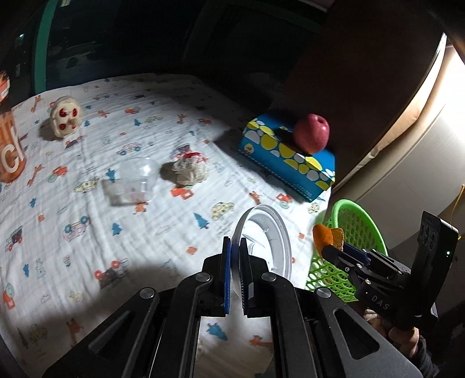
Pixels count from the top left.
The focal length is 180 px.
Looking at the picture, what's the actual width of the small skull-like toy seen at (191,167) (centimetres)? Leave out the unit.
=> 5.5
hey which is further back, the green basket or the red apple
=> green basket
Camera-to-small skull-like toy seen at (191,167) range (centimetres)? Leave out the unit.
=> 27.6
